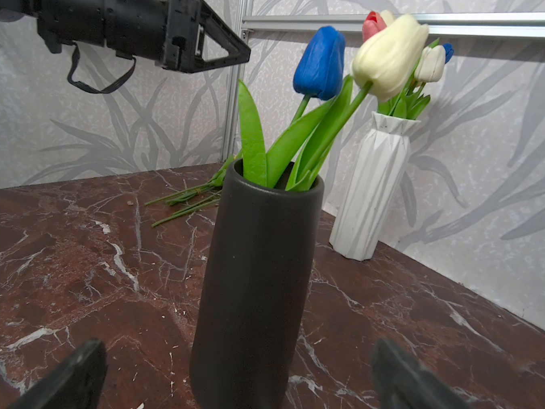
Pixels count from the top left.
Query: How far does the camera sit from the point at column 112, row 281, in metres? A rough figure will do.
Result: About 0.35m.
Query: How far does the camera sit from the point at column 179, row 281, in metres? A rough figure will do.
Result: About 0.38m.
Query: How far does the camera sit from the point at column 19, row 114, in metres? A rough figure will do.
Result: About 0.51m.
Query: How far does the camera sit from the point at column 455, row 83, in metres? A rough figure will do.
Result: About 0.53m.
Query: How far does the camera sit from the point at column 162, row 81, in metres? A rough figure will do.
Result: About 0.71m.
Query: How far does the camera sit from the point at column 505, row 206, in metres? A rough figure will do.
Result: About 0.52m.
